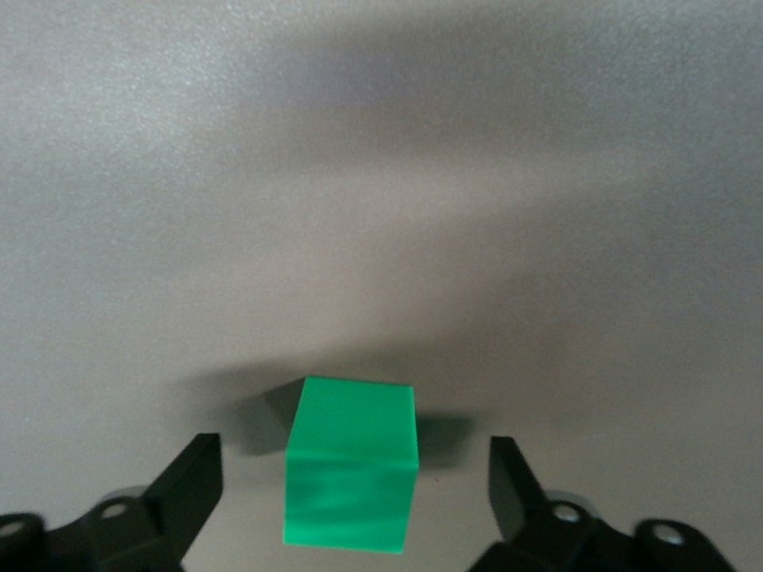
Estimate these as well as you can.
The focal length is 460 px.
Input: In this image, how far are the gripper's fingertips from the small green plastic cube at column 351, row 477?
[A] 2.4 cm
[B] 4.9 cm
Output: [B]
